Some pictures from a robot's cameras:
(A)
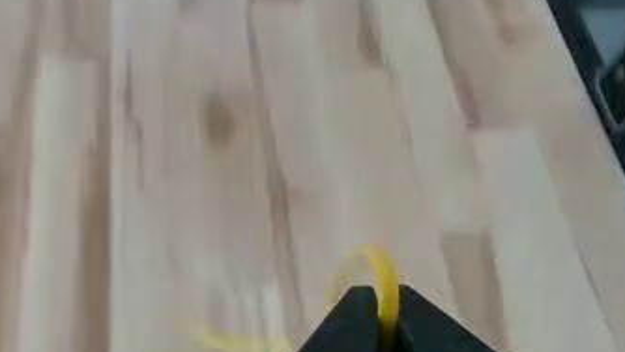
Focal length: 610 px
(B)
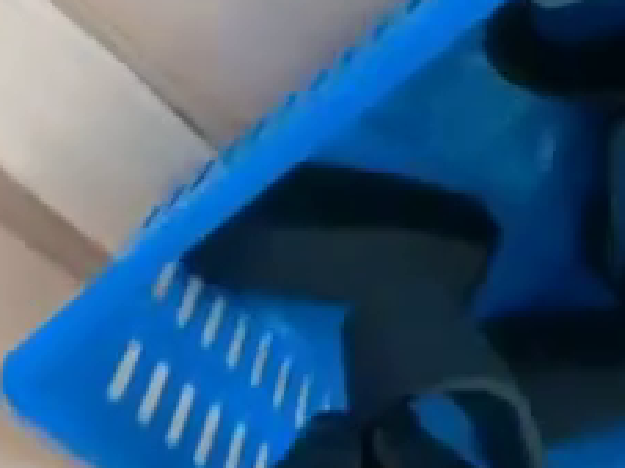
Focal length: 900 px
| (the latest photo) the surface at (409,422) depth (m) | 0.099 |
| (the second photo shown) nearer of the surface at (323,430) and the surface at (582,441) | surface at (323,430) |
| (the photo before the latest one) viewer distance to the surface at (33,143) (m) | 0.357 |
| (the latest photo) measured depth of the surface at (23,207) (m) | 0.189 |
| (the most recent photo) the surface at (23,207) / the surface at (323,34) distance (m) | 0.074 |
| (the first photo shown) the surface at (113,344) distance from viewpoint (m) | 0.300 |
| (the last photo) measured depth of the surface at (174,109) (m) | 0.176 |
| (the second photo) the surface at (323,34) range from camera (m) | 0.168 |
